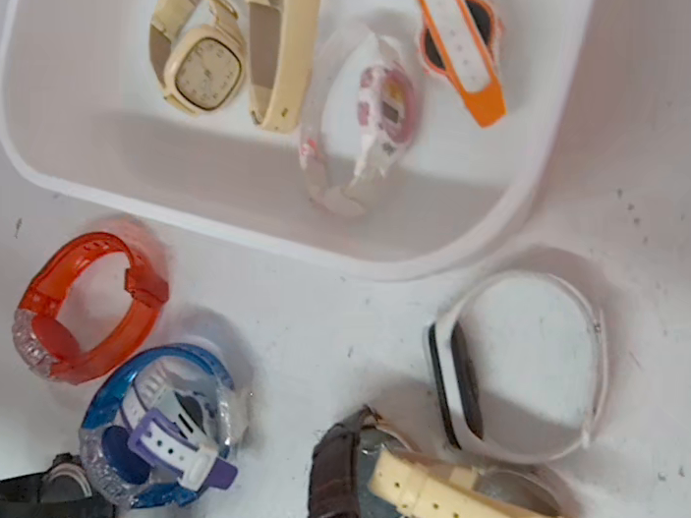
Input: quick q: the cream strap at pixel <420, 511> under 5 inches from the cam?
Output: No
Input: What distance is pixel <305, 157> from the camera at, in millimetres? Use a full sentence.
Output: In this image, the depth of pixel <305, 157> is roughly 298 millimetres.
